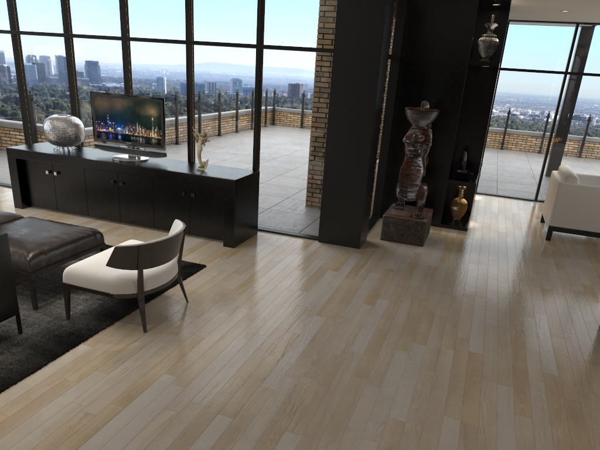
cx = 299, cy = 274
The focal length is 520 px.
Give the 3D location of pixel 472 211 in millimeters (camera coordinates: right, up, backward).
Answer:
(2608, 957, -7818)

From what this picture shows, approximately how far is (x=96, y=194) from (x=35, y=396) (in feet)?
11.8

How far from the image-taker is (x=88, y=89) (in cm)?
644

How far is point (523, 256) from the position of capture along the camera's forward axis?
5.93m

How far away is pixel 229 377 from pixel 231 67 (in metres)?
3.84

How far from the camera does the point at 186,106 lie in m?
6.07

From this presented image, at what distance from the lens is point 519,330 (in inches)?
164

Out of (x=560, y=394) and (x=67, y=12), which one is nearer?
(x=560, y=394)

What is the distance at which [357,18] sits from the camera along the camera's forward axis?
503 cm

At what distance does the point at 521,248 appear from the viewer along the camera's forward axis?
6.24m

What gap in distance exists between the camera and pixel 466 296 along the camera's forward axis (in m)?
4.75

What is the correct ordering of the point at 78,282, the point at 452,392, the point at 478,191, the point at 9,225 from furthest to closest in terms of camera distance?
the point at 478,191 → the point at 9,225 → the point at 78,282 → the point at 452,392

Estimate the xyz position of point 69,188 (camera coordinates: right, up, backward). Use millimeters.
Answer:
(-2750, 1028, -6169)

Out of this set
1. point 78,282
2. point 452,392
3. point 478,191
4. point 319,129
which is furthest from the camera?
point 478,191

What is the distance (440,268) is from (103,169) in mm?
3865

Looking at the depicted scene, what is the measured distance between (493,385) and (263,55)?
4.12m

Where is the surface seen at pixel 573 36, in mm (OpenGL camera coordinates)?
(4136, 3592, -7809)

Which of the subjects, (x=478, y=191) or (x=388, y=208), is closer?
(x=388, y=208)

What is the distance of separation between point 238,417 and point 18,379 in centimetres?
136

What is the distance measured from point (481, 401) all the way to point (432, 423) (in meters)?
0.44

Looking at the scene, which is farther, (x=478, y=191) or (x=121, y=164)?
(x=478, y=191)

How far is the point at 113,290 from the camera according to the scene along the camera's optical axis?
11.9 ft

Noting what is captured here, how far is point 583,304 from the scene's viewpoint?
4.74 meters
